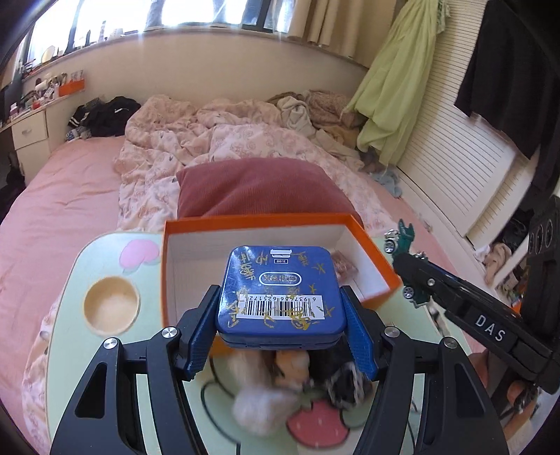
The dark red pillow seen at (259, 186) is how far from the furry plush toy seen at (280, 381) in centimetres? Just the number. 28.4
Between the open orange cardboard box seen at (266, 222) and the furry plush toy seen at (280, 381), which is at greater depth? open orange cardboard box
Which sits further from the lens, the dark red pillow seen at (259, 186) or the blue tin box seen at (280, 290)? dark red pillow
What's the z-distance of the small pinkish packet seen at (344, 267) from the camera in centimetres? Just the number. 27.3
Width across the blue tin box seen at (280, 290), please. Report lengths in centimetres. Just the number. 5.9
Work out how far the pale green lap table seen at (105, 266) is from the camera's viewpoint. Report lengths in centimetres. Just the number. 20.6
